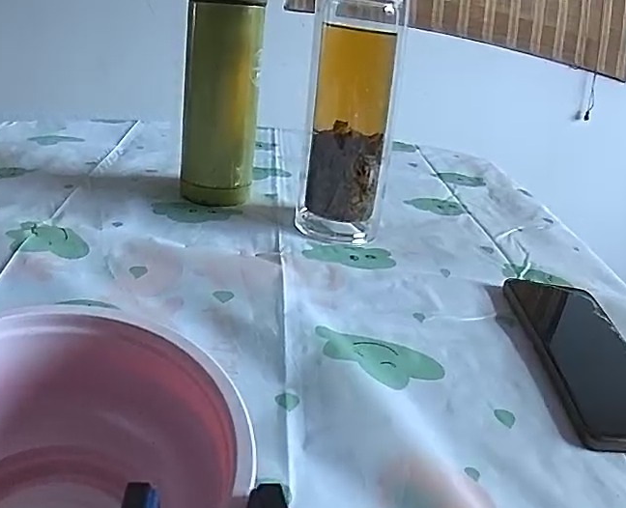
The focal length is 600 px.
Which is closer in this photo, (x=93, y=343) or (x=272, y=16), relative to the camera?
(x=93, y=343)

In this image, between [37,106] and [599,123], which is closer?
[37,106]

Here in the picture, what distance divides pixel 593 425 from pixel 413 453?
0.346 feet

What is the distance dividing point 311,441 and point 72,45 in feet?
5.63

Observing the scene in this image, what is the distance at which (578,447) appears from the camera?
0.863ft

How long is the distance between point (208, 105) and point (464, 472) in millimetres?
326

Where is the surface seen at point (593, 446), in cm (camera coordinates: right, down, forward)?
(14.4, 8.8, 26.2)

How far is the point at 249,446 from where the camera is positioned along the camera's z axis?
5.15 inches

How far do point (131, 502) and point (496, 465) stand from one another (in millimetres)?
190

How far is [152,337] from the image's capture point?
0.533 ft

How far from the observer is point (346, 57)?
39.4 centimetres

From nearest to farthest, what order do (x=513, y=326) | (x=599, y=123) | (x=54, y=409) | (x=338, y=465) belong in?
(x=54, y=409)
(x=338, y=465)
(x=513, y=326)
(x=599, y=123)

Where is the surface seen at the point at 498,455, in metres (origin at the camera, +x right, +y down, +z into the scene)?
(0.087, 0.087, 0.249)

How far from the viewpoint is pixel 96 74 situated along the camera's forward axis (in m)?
1.67

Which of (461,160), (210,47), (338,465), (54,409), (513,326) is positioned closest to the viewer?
(54,409)

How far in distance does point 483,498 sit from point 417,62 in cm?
171.9

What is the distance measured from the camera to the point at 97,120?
69.2 cm

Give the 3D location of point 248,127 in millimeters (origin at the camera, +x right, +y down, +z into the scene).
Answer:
(-48, -100, 460)

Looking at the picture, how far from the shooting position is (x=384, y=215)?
0.50m

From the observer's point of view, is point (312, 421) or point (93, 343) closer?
point (93, 343)

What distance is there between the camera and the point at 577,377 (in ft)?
1.00

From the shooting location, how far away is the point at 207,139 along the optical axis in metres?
0.45

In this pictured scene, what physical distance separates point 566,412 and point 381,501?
134 millimetres
